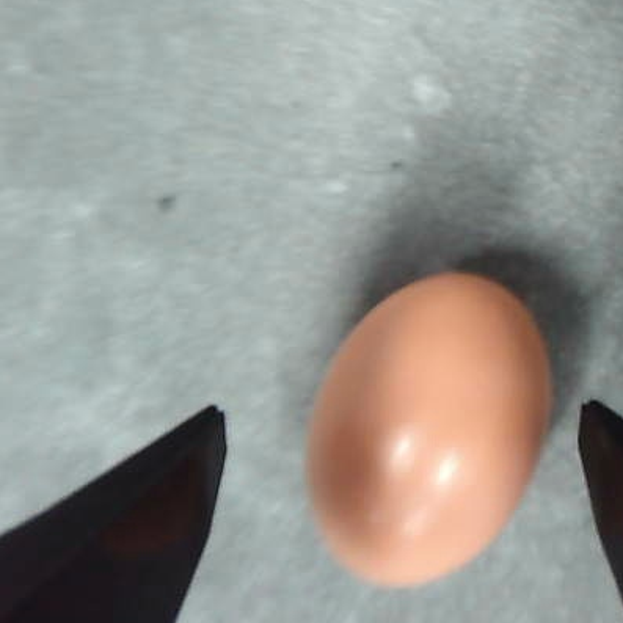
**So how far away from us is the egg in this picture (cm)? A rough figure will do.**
12 cm or so.

